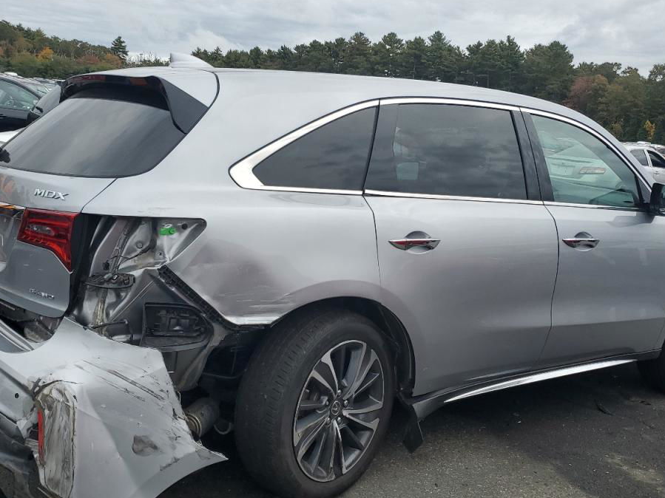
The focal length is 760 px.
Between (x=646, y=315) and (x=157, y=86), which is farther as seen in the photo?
(x=646, y=315)

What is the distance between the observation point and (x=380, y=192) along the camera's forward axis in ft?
10.6

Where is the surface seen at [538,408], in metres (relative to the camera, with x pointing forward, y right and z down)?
(4.48, 1.21, 0.94)

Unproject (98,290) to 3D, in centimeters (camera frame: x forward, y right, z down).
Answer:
(262, -81, 14)

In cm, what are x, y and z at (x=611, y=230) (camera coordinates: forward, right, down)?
(408, 148, -10)

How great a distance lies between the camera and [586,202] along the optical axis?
4073 millimetres

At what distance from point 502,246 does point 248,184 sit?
51.7 inches

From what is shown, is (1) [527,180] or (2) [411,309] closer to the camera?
(2) [411,309]

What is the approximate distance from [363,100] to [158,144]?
963mm

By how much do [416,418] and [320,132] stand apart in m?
1.33

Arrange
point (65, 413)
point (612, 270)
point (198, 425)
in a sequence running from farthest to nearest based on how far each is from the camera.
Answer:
point (612, 270) → point (198, 425) → point (65, 413)

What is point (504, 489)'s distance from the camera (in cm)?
340

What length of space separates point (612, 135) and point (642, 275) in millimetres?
908

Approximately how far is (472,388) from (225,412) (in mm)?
1260

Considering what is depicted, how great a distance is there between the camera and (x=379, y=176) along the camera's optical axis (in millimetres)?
3254

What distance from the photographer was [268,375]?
284cm

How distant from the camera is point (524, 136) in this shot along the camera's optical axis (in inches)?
152

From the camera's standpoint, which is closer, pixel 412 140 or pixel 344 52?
pixel 412 140

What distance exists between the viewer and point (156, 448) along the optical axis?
250 cm

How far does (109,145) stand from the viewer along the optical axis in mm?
2864

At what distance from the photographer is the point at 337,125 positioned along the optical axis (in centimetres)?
319

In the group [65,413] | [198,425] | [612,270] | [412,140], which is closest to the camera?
[65,413]

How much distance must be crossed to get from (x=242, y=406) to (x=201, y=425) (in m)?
0.17
